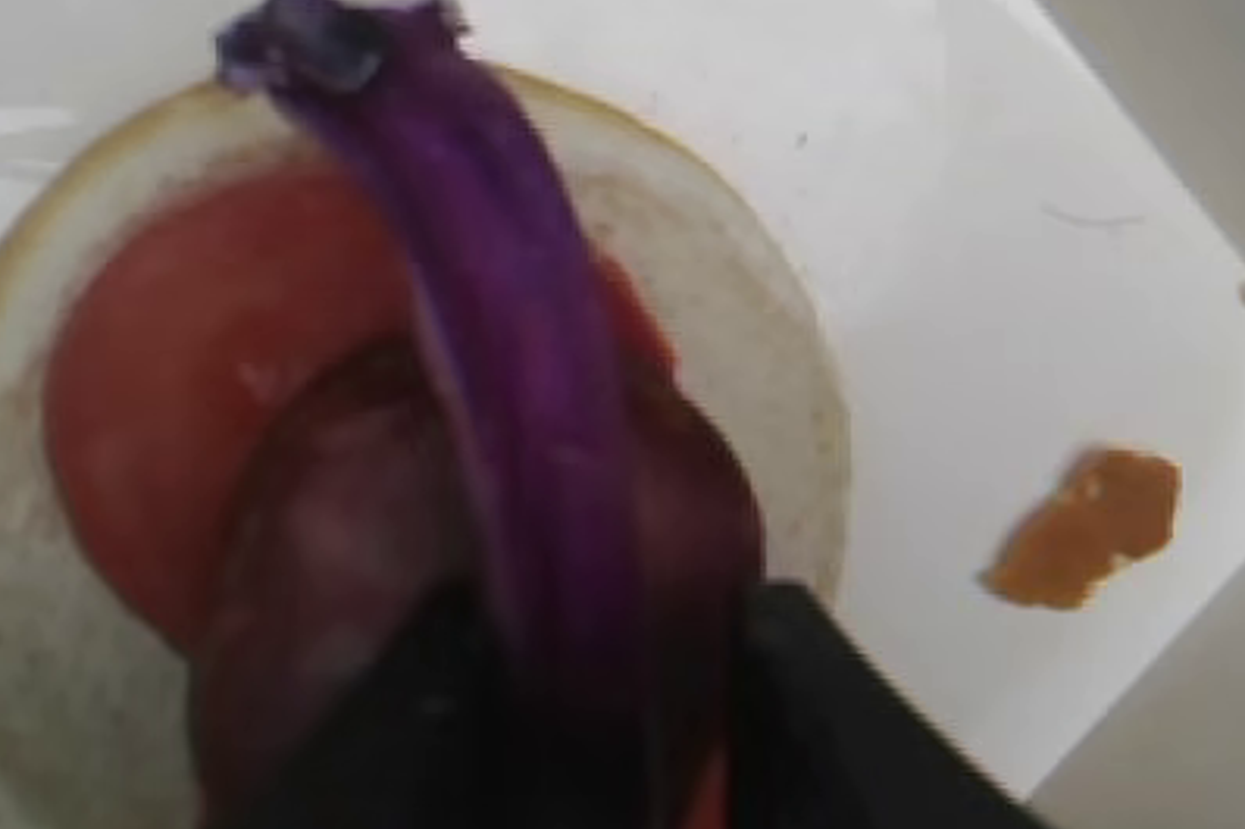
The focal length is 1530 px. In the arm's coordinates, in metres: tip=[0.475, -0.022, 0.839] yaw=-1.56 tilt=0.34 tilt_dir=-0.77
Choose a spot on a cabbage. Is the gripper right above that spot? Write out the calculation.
Cabbage: at (517, 445)
Going straight down, the gripper lands at: (622, 694)
Offset right in the picture ≈ -0.011 m
Offset up in the picture ≈ 0.023 m
Picture right, in the arm's axes = (cos(yaw), sin(yaw)) = (cos(-1.56), sin(-1.56)) = (0.011, -1.000)
Picture up, in the arm's axes = (-sin(yaw), cos(yaw)) = (1.000, 0.011)
Move = offset right × picture right + offset up × picture up = -0.011 × (0.011, -1.000) + 0.023 × (1.000, 0.011) = (0.023, 0.011) m
New position = tip + move = (0.475, -0.022) + (0.023, 0.011) = (0.498, -0.011) m
Length of the move = √(0.023² + 0.011²) = 0.025 m
Lined up (within 0.02 m)? 0.025 ≥ 0.02, so no
